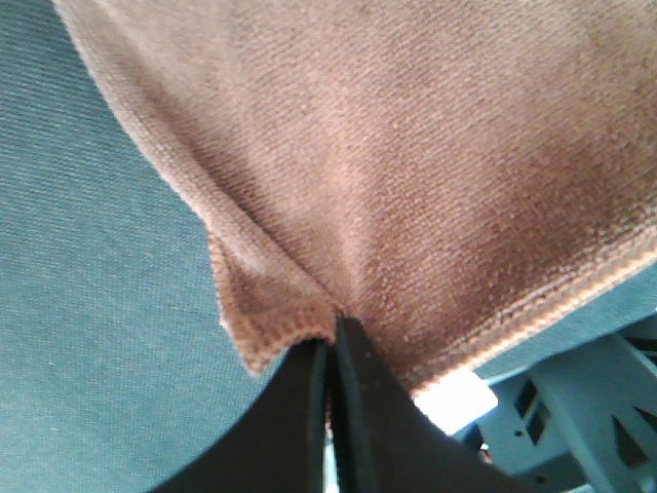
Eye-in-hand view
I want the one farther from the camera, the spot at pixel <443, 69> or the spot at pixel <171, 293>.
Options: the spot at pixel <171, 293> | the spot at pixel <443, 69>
the spot at pixel <171, 293>

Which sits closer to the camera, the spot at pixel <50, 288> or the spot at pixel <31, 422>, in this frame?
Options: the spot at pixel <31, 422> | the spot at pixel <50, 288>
the spot at pixel <50, 288>

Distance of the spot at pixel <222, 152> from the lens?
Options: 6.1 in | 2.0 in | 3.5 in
6.1 in

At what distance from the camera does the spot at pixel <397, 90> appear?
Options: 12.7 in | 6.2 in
6.2 in

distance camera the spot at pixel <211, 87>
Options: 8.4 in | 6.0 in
6.0 in

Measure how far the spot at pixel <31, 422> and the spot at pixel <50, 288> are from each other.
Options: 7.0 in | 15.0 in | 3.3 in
3.3 in

